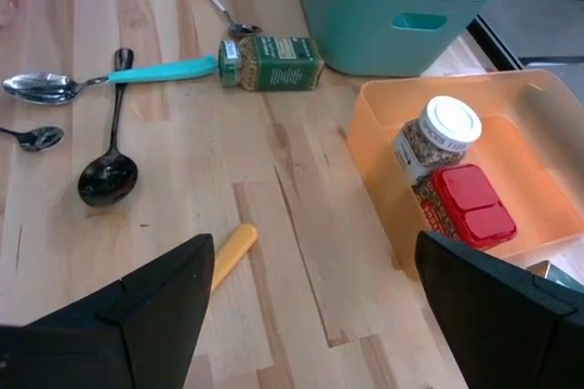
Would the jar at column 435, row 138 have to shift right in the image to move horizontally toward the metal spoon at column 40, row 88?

no

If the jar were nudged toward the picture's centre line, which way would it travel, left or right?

left

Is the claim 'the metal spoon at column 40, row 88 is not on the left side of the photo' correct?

no

